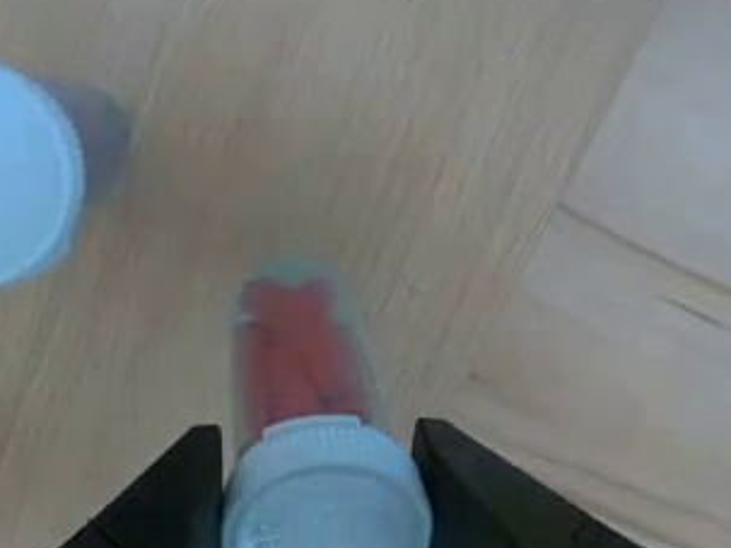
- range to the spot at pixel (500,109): 15 centimeters
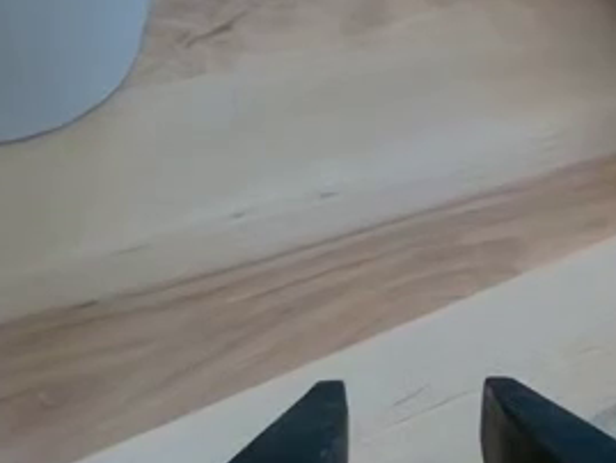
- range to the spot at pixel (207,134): 20 centimeters
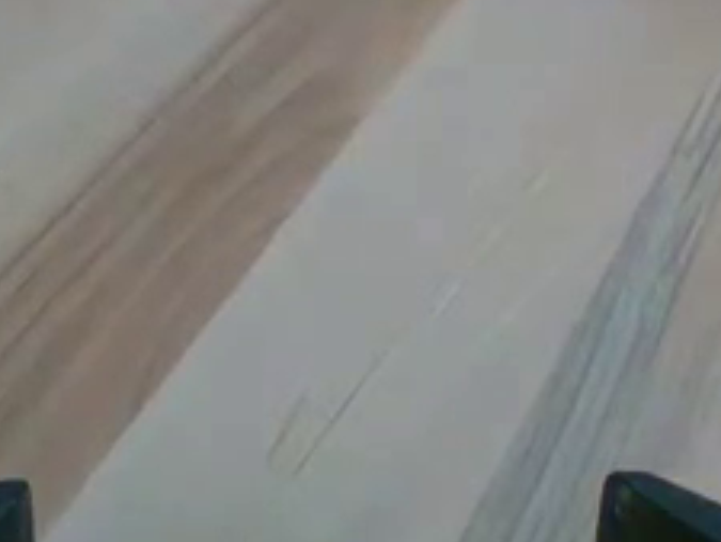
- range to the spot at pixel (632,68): 18 centimeters
